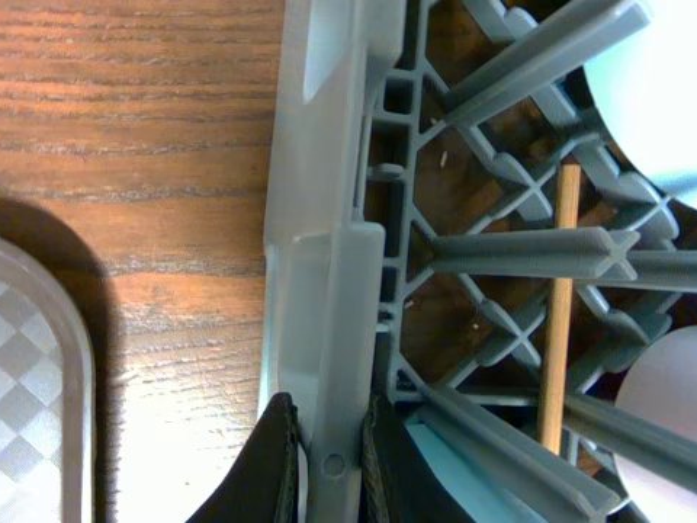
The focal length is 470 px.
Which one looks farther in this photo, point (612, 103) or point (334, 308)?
point (612, 103)

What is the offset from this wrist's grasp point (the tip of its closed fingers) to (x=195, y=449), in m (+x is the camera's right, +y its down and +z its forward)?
(-0.049, 0.034, 0.073)

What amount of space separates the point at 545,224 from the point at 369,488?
140mm

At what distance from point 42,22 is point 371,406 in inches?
6.70

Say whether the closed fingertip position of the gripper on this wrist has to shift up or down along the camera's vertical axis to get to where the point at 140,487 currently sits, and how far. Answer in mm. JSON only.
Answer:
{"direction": "down", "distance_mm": 47}

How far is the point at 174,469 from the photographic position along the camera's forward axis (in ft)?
0.545

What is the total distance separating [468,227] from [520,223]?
19mm

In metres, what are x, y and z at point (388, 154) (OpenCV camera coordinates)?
(0.014, -0.039, 0.174)

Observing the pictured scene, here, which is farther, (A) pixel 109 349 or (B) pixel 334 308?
(A) pixel 109 349

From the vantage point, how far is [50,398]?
0.500 ft

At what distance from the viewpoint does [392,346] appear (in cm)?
17.0

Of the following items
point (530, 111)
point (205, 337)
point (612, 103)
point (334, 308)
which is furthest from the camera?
point (530, 111)

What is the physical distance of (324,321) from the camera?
0.265ft

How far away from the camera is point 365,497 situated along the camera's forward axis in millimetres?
75

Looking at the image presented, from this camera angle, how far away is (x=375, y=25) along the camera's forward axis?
81mm

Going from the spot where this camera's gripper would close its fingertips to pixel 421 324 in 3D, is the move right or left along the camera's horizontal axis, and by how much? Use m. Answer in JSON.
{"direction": "right", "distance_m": 0.035}

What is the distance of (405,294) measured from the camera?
175 millimetres

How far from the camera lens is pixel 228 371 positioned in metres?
0.170

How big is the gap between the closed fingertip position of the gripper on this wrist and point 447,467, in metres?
0.066

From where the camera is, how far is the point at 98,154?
15.9cm

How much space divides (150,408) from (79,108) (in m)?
0.109

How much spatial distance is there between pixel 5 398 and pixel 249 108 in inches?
5.17

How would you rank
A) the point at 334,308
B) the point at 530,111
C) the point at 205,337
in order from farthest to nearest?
the point at 530,111
the point at 205,337
the point at 334,308

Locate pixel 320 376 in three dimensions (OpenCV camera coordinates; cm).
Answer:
(-0.5, 2.0, 8.0)

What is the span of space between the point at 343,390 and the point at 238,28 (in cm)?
14.6

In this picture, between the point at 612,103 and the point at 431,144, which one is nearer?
the point at 612,103

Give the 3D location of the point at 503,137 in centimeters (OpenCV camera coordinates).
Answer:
(6.1, -4.9, 19.2)
